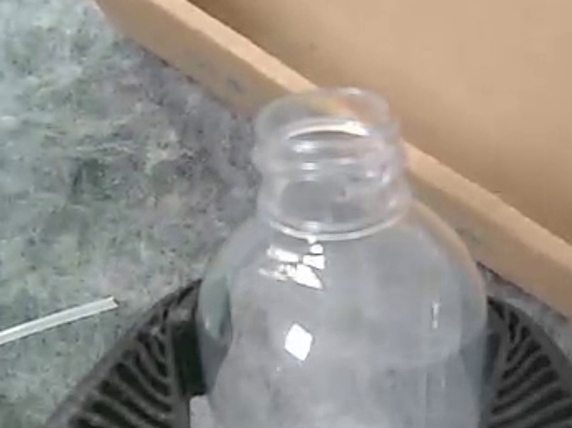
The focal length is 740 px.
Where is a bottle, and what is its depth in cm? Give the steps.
Position in the image: (342, 305)
Opposite edges: (201, 336), (483, 336)
Span in the image = 483 - 201 = 282 px
Physical span ≈ 4.4 cm
Depth = focal length * physical span / span in the image = 740 * 4.4 / 282 = 11.5 cm
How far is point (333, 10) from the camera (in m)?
0.225
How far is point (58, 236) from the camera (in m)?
0.207
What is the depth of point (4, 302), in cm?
20.3
